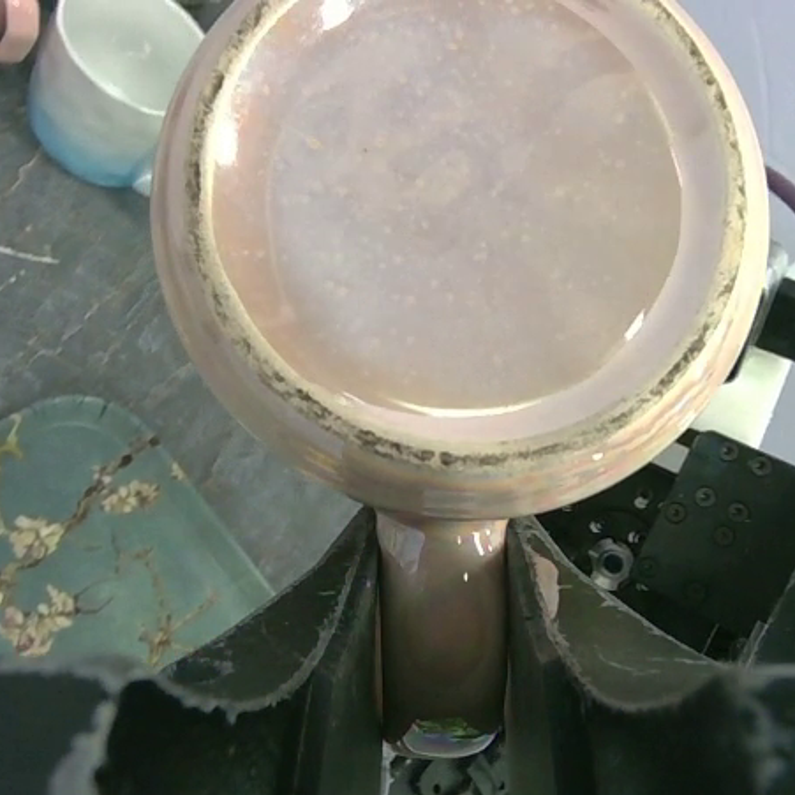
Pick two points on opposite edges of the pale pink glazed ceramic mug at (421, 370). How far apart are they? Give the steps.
Physical span ≈ 7.1 cm
Edges: (200, 370), (728, 370)
Span in pixels = 728 − 200 = 528 px
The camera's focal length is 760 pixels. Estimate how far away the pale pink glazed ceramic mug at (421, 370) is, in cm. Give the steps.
Depth = focal length × physical span ÷ span in pixels = 760 × 7.1 ÷ 528 = 10.2 cm
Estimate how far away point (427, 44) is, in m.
0.106
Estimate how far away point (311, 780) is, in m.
0.065
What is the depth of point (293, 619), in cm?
8.9
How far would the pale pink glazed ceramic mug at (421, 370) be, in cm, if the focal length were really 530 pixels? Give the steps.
Depth = focal length × physical span ÷ span in pixels = 530 × 7.1 ÷ 528 = 7.1 cm
